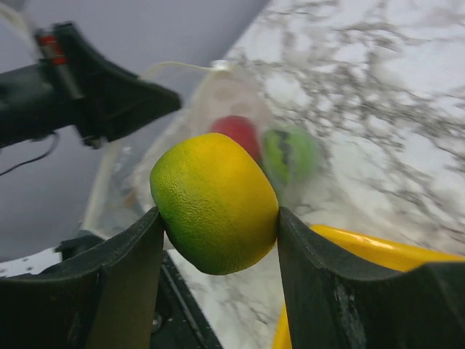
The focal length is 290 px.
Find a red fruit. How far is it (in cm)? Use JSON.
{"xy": [237, 127], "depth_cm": 35.2}
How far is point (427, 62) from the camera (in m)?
0.381
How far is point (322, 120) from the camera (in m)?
0.436
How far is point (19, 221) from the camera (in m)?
0.636
